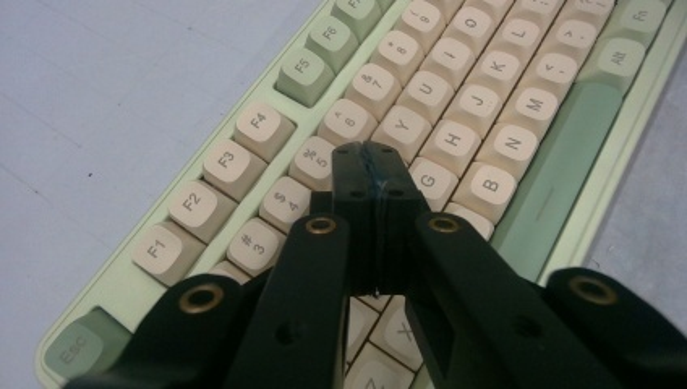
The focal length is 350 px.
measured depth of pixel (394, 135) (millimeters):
130
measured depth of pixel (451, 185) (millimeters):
125
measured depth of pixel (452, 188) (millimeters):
126
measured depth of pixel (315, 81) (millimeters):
137
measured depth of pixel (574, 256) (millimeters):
120
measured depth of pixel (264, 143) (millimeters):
130
